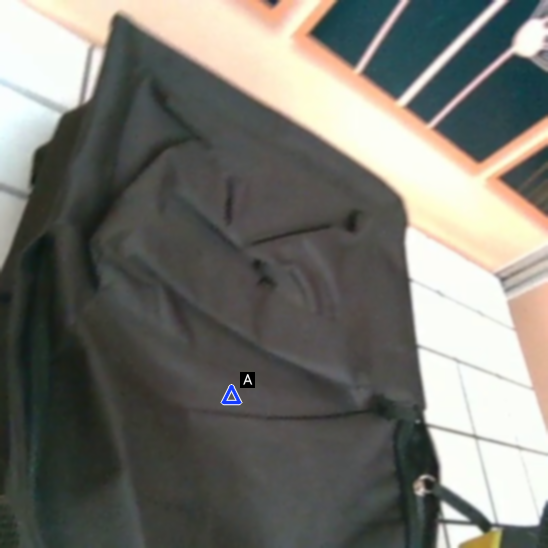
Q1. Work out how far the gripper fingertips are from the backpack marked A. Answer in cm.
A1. 21.8 cm, roughly.

